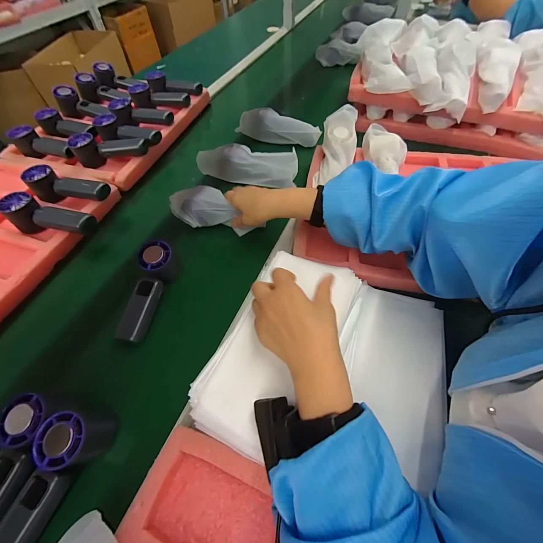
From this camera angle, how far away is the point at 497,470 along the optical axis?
196mm

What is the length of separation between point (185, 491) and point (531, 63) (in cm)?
92.2

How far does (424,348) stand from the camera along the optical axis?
0.370 meters

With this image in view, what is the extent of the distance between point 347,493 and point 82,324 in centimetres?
44.1

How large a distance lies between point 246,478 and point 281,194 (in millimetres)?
359

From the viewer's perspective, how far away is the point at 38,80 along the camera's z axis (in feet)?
4.620

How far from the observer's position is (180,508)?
10.71 inches

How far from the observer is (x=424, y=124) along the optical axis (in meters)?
0.618

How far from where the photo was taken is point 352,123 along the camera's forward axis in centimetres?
54.8

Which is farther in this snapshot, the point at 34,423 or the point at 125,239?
the point at 125,239

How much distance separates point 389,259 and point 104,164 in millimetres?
602

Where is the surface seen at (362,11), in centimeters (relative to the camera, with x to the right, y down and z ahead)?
(34.3, -98.2, 104.2)

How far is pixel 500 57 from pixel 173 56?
0.930 meters

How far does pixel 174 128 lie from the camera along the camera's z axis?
666 mm

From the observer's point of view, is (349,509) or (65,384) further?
(65,384)

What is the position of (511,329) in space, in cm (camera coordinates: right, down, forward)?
(20.8, 5.1, 23.9)

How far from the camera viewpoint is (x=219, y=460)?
11.13 inches

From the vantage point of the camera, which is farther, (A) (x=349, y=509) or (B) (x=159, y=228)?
(B) (x=159, y=228)

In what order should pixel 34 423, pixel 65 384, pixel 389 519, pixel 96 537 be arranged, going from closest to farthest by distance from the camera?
pixel 389 519 < pixel 96 537 < pixel 34 423 < pixel 65 384

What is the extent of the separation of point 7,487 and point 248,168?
1.821ft

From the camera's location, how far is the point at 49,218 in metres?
0.461

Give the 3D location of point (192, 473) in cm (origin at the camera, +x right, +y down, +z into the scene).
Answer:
(-8.3, 21.1, 28.9)

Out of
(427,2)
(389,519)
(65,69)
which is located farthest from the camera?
(65,69)
